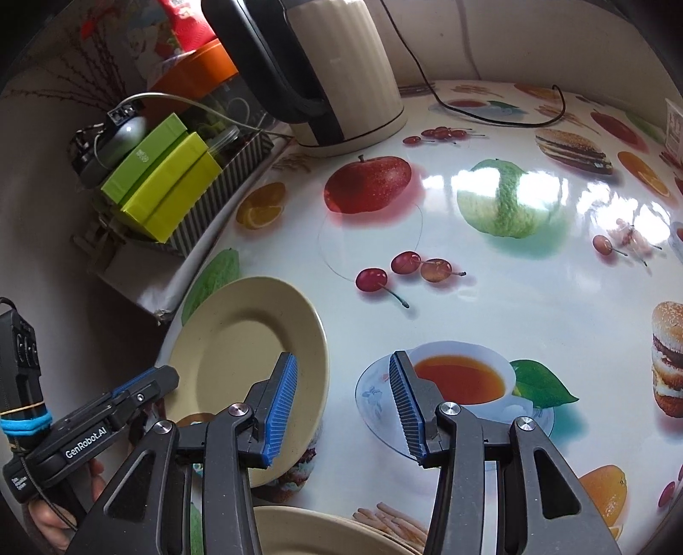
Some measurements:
### Which sits further from the lens, the cream plate seen at <239, 337> or the spot at pixel <252, 492>?
(1) the cream plate seen at <239, 337>
(2) the spot at pixel <252, 492>
(1) the cream plate seen at <239, 337>

### Which sits closer to the camera, the spot at pixel <126, 287> or the fruit-print table seen at <512, 290>, in this frame?
(1) the fruit-print table seen at <512, 290>
(2) the spot at pixel <126, 287>
(1) the fruit-print table seen at <512, 290>

### How much distance separates the camera from the spot at pixel <190, 284>?
(1) 11.4 in
(2) 24.4 in
(1) 11.4 in

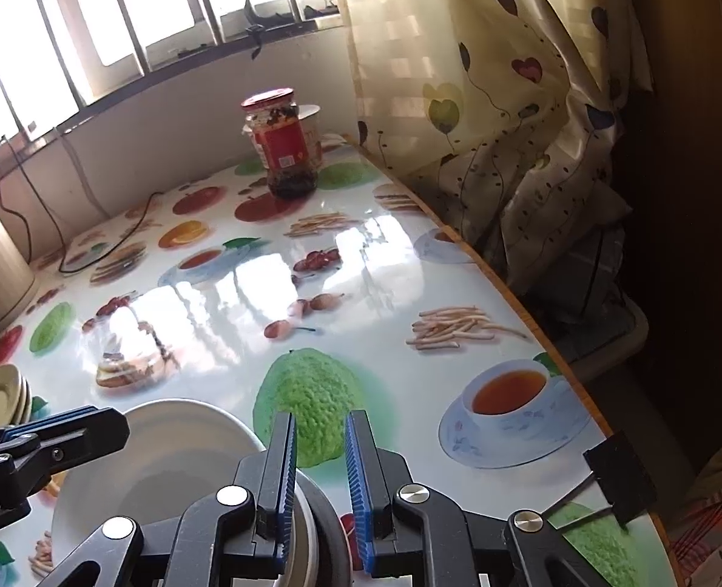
### Which sits further from the lens, the spot at pixel <111, 425> or the spot at pixel <273, 185>?
(1) the spot at pixel <111, 425>
(2) the spot at pixel <273, 185>
(2) the spot at pixel <273, 185>

### Which sits closer to the camera, the spot at pixel <22, 320> or the spot at pixel <136, 201>, in this frame?
(1) the spot at pixel <136, 201>
(2) the spot at pixel <22, 320>
(2) the spot at pixel <22, 320>

### How much distance separates the camera from the spot at pixel <472, 272>?
(1) 19.1 in
(2) 11.6 in
(2) 11.6 in

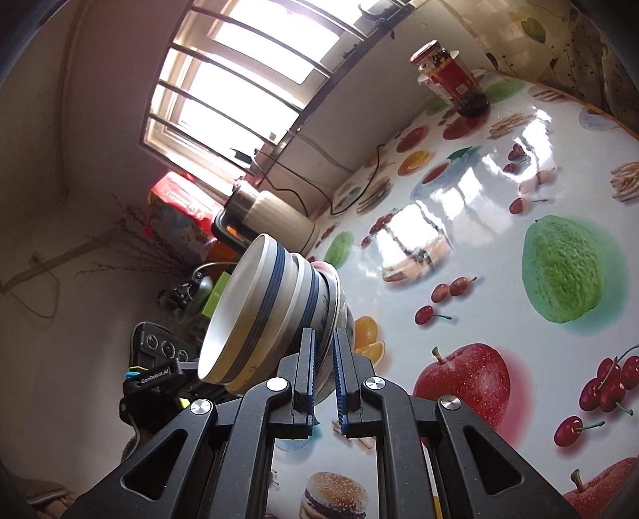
### Which sits further from the lens, the kettle seen at <267, 223> or the spot at pixel <314, 323>?
(1) the spot at pixel <314, 323>
(2) the kettle seen at <267, 223>
(2) the kettle seen at <267, 223>

### Which sits closer to the camera, the spot at pixel <345, 285> or the spot at pixel <205, 117>, in this frame?
(1) the spot at pixel <205, 117>
(2) the spot at pixel <345, 285>
(2) the spot at pixel <345, 285>

### How much distance separates the camera from the spot at pixel <282, 110>?
(1) 34.4 in
(2) 23.1 in
(2) 23.1 in

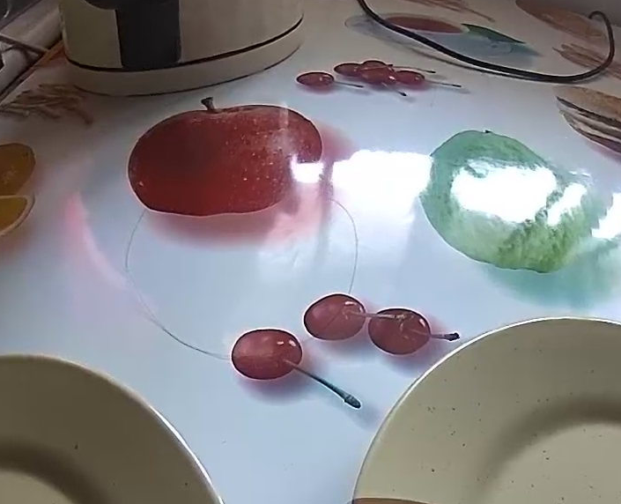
### Which sits further from the lens, the spot at pixel <325, 260> or the spot at pixel <539, 51>?
(1) the spot at pixel <539, 51>
(2) the spot at pixel <325, 260>
(1) the spot at pixel <539, 51>

### Which sits closer to the camera, the spot at pixel <432, 136> or the spot at pixel <617, 360>, in this frame?
(1) the spot at pixel <432, 136>
(2) the spot at pixel <617, 360>
(2) the spot at pixel <617, 360>

### How much distance separates the camera from the spot at pixel <430, 418>?
(1) 4.9 in
(2) 2.3 in
(1) 4.9 in

